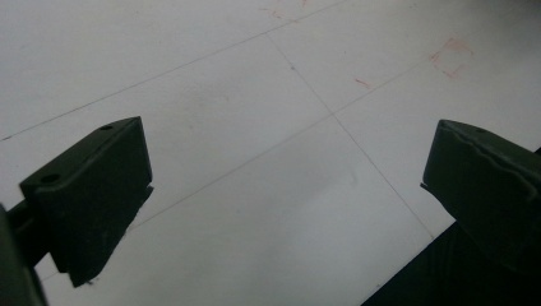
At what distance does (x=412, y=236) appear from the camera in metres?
0.177

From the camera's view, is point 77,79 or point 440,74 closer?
point 77,79

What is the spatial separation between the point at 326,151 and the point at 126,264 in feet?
0.460

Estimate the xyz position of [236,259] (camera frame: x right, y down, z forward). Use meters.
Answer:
(-0.020, 0.061, 0.159)

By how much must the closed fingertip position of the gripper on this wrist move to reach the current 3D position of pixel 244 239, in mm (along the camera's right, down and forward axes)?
(-20, 56, 57)

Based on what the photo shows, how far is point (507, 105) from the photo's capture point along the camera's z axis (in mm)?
231

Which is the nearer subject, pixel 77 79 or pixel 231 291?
pixel 231 291

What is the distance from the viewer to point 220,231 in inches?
6.47

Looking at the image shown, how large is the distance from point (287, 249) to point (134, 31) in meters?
0.202

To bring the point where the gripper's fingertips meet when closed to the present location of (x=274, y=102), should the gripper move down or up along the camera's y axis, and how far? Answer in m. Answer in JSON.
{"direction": "up", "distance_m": 0.033}

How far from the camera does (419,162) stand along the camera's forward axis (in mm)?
199

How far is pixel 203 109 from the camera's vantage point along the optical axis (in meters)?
0.197

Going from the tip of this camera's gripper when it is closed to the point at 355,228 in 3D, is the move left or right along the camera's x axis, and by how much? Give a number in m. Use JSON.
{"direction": "right", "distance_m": 0.049}

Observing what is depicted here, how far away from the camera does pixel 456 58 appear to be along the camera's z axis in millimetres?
247

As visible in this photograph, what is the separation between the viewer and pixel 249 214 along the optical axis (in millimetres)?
170

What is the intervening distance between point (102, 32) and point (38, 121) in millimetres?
85

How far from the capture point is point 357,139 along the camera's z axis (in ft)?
0.660

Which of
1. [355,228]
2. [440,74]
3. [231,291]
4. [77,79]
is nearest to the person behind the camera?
[231,291]

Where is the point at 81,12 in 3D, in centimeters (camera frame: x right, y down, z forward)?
(-15.3, -11.4, 22.2)

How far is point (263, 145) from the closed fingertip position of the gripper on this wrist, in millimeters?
84

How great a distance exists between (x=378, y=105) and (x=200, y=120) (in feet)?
0.444

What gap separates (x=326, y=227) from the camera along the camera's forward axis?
17.3 cm

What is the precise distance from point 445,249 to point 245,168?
13.8cm

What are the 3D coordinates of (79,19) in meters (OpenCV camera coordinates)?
(-0.152, -0.106, 0.218)

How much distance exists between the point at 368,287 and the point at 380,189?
0.063 meters

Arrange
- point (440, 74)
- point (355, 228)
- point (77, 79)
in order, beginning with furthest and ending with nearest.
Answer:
point (440, 74), point (77, 79), point (355, 228)

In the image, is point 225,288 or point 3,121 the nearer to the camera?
point 225,288
